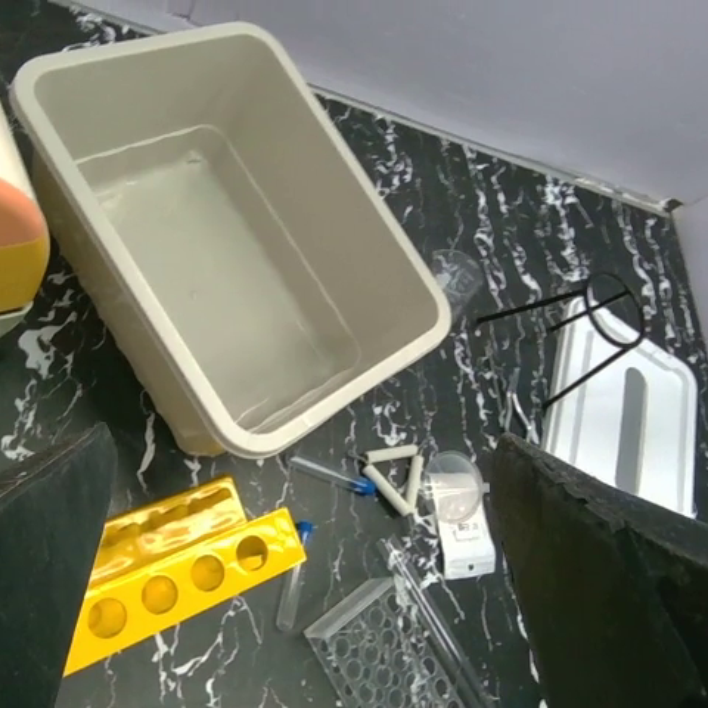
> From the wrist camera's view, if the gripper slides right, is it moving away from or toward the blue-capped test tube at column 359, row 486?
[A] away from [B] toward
[B]
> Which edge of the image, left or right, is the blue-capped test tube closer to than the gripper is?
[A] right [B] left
[A]
